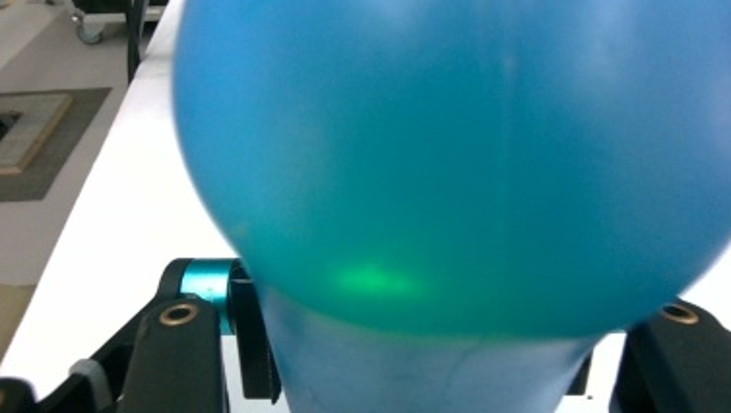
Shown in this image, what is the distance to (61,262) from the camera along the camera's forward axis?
21.8 centimetres

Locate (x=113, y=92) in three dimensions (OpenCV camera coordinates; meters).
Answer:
(-1.036, -0.470, 1.699)

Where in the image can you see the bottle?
[468, 154]

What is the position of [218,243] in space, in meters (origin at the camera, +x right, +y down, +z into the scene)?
(-0.081, 0.020, 0.228)

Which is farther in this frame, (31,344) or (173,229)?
(173,229)

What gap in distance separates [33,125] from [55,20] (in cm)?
107.4

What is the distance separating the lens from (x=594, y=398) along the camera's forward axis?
173 mm

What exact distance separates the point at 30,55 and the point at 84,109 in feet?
2.02

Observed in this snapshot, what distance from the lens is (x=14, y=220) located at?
1205mm

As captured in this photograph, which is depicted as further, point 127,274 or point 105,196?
point 105,196

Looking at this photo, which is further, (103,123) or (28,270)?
(103,123)

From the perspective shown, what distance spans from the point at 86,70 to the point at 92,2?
28.3 centimetres

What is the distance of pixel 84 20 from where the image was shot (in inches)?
70.55

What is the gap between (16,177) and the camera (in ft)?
4.37

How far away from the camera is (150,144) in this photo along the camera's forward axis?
0.953 ft

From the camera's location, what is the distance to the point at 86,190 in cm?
25.7

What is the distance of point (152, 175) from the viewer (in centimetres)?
26.7

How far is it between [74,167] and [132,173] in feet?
4.52
